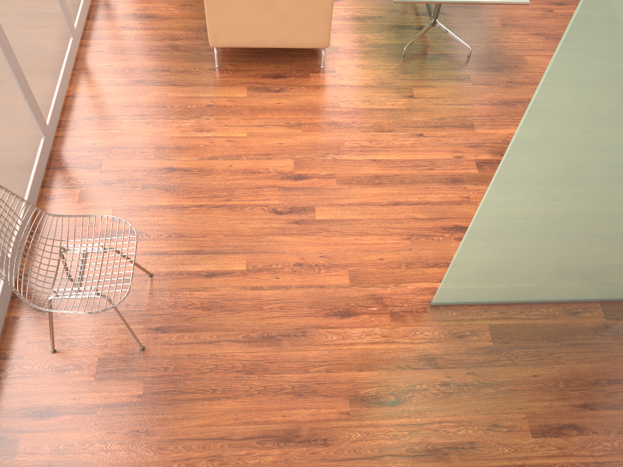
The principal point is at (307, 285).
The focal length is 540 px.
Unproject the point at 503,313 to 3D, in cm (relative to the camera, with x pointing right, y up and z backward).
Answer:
(109, -15, -298)

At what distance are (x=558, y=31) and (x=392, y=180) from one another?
90.6 inches

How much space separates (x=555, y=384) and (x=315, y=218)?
1.61 m

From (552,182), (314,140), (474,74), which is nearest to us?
(552,182)

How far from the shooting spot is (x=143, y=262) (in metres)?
3.03

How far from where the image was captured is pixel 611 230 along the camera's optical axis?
2.47m

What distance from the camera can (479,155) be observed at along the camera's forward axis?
11.9 feet

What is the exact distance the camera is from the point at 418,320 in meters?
2.93

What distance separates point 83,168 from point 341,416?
2.22m

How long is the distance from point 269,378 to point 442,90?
2577 mm

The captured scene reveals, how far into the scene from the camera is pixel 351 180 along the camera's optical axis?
136 inches

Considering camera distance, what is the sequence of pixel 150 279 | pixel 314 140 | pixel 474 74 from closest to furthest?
pixel 150 279
pixel 314 140
pixel 474 74

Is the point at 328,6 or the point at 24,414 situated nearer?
the point at 24,414

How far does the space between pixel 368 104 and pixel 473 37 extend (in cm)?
125

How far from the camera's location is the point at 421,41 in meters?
4.27

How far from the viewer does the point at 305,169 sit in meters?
3.47

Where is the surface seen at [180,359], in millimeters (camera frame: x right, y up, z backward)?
(-649, -375, -2739)

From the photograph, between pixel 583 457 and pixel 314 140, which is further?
pixel 314 140

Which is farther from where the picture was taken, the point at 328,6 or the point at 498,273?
the point at 328,6

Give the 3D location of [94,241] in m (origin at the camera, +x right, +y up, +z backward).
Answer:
(-1.23, 0.25, -3.09)

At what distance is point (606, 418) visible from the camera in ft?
8.81

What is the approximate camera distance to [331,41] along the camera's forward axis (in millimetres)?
4203

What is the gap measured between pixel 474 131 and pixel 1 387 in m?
3.29
